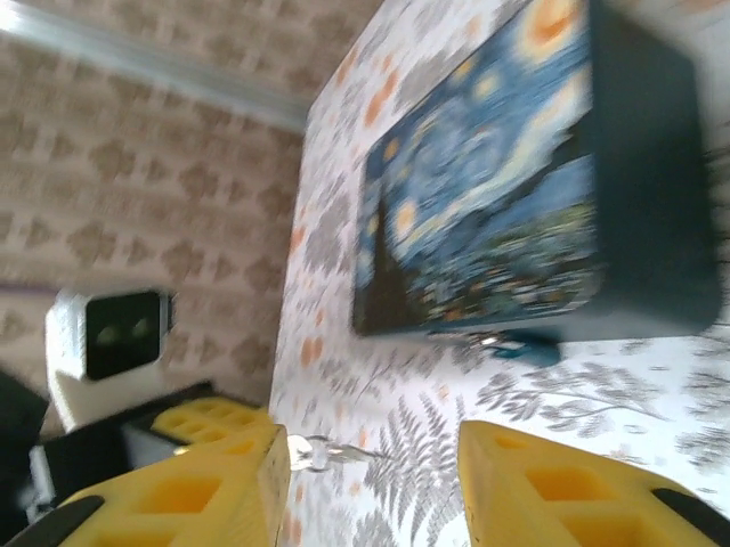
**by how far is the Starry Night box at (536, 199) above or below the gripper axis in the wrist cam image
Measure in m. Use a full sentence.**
On the wrist cam picture, the Starry Night box is away from where the fingers aim, vertically, by 0.029m up.

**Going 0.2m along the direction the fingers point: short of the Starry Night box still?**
No

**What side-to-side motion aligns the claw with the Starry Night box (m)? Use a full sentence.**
Compared with the fingertips, the Starry Night box sits off to the side by 0.058m to the right.

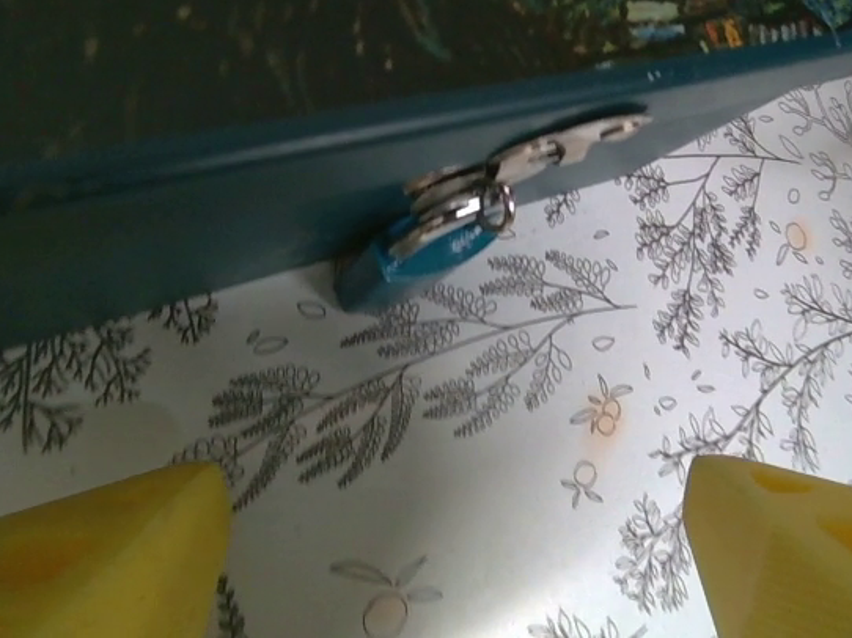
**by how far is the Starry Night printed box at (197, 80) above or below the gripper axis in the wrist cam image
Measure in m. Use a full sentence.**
On the wrist cam picture, the Starry Night printed box is away from where the fingers aim, vertically, by 0.065m up.

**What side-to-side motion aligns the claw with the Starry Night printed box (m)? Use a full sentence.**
Compared with the fingertips, the Starry Night printed box sits off to the side by 0.019m to the left.

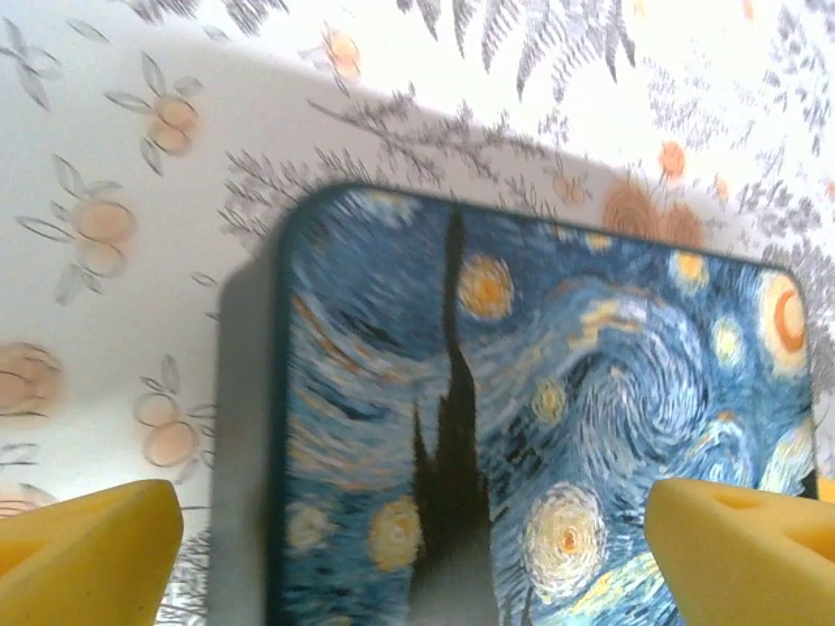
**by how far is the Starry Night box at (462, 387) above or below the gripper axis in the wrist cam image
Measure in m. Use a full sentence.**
On the wrist cam picture, the Starry Night box is away from where the fingers aim, vertically, by 0.019m up.

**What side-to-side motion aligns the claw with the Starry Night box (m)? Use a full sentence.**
Compared with the fingertips, the Starry Night box sits off to the side by 0.006m to the right.

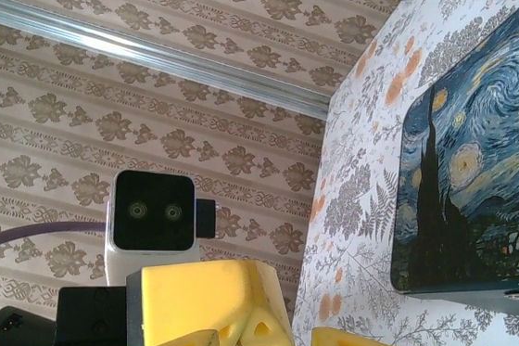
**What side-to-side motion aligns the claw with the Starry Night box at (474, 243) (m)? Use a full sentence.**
Compared with the fingertips, the Starry Night box sits off to the side by 0.092m to the right.

